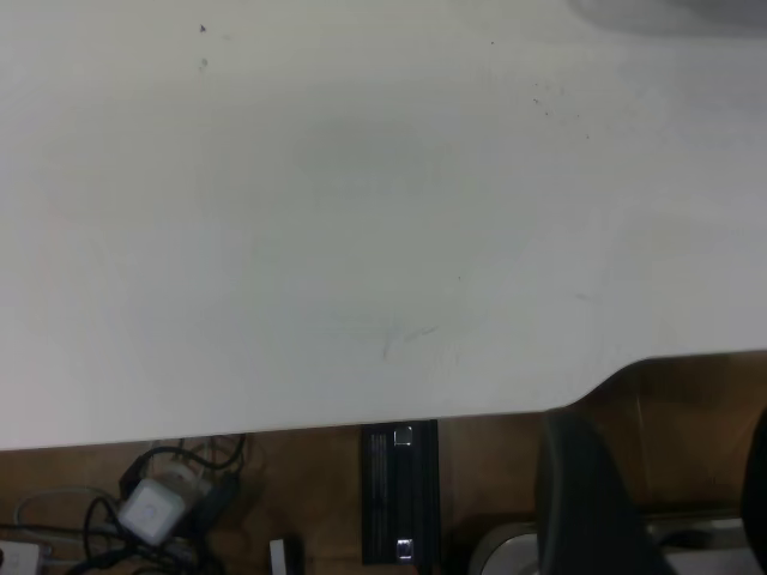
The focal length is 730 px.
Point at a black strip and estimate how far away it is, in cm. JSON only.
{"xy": [402, 497], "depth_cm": 110.0}
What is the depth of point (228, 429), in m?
0.393
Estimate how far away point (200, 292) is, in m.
0.404
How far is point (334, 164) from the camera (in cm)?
41.7
